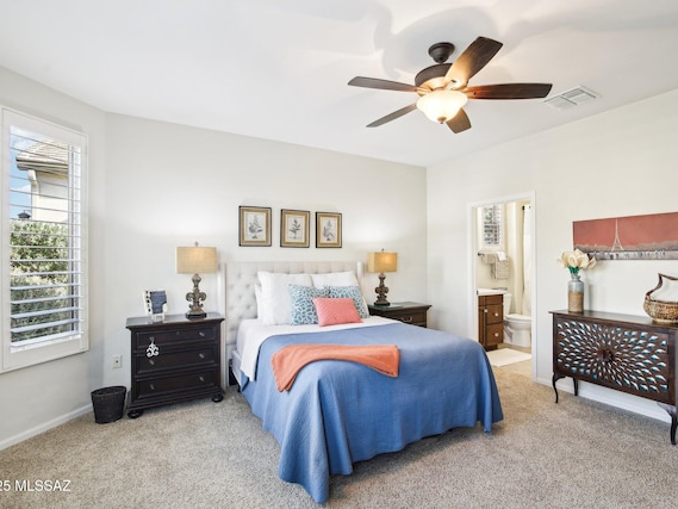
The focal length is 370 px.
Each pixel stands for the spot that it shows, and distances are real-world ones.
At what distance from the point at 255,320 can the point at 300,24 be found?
2.79 m

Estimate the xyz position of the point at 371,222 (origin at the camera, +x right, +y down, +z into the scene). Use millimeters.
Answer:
(448, -445, 5092)

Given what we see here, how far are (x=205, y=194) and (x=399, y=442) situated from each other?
3063 millimetres

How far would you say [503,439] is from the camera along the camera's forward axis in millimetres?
2742

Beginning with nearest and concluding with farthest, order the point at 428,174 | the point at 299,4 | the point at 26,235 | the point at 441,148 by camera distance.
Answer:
the point at 299,4
the point at 26,235
the point at 441,148
the point at 428,174

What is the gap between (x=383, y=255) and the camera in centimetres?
475

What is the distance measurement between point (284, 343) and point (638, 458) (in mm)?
2593

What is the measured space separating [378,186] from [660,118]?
3.02 metres

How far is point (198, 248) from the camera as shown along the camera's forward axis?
3643 mm

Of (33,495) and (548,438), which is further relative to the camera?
(548,438)

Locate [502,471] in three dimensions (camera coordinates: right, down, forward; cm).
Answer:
(104, 138, 233)

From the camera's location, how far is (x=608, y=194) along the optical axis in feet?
11.3

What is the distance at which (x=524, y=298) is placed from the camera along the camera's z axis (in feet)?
20.2

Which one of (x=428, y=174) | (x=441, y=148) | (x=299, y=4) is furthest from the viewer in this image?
(x=428, y=174)

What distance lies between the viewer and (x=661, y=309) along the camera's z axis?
9.29 ft

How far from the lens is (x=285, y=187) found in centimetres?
445

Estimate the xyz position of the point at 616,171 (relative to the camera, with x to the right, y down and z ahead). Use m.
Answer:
(2.59, -0.78, 3.38)

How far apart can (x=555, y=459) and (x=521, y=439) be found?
0.30m

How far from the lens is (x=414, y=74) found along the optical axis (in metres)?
2.77

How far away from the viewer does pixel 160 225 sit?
3.79m

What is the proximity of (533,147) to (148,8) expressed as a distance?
3.80 m

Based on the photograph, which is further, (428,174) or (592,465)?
(428,174)
